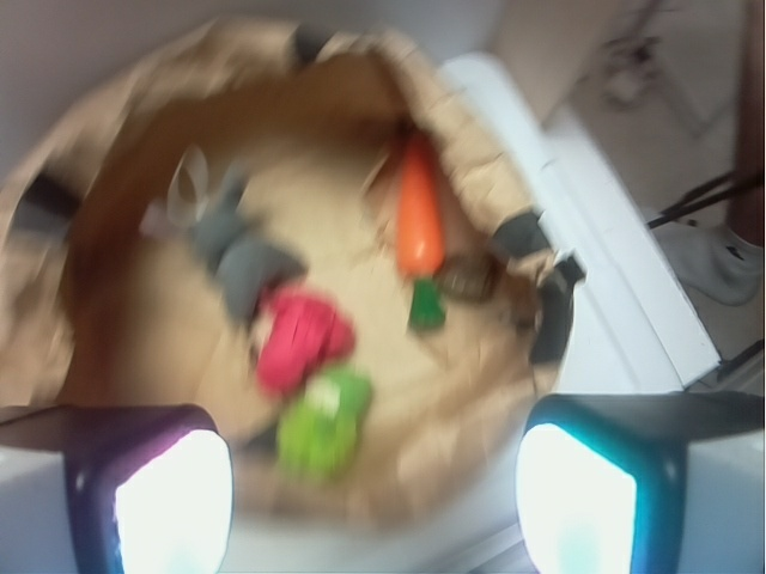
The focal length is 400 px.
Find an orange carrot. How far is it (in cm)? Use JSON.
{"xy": [419, 232], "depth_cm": 24.7}
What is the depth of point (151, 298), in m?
0.26
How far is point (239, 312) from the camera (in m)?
0.24
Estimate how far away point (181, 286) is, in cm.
25.9
